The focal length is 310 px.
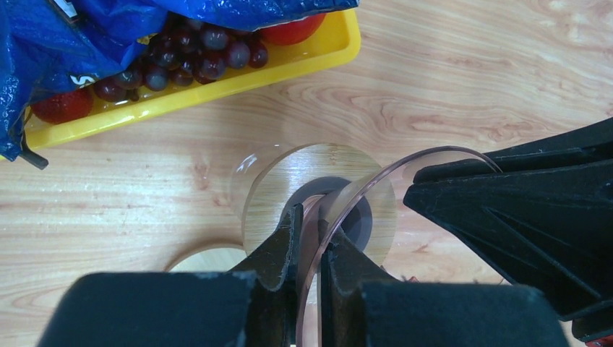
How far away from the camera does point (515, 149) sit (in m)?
0.129

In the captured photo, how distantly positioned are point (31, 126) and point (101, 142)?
0.055 meters

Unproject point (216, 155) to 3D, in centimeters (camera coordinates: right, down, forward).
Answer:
(-9.1, -2.0, 29.8)

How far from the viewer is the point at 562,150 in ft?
0.372

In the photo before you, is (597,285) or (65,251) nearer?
(597,285)

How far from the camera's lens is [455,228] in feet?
0.477

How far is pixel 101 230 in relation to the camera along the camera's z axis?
27.5 cm

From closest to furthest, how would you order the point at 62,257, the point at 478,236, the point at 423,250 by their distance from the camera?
the point at 478,236
the point at 62,257
the point at 423,250

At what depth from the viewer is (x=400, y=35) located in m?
0.345

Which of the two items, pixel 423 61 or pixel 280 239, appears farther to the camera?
pixel 423 61

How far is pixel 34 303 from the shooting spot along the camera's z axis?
0.871 feet

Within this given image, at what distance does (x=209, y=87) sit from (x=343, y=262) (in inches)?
7.48

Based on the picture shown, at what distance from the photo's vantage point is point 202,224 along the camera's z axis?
0.997 feet

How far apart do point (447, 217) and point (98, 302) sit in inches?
5.56

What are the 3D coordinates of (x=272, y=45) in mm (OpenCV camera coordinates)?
(-36, -117, 277)

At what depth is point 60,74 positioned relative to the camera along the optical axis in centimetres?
18.0

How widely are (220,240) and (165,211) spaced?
0.194 ft

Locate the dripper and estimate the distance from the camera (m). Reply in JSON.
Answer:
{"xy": [303, 177], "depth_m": 0.177}
